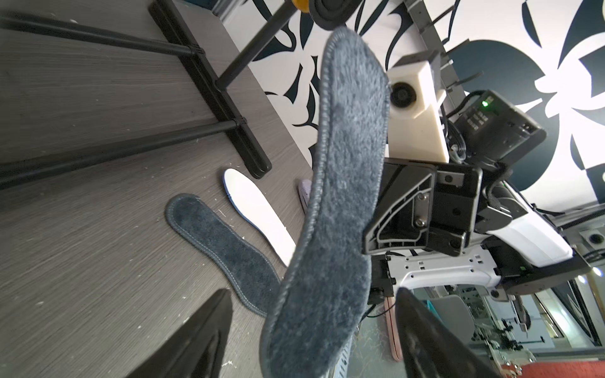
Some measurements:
Operator: how much further forward from the jaw tips to the fuzzy dark grey insole seen at (194, 221)
Robot: 195 mm.
Operator: fingers to the white insole seen at (250, 203) how far
Robot: 342 mm.
Operator: sideways move needed to align with the fuzzy dark grey insole seen at (194, 221)?
Robot: Left by 171 mm.
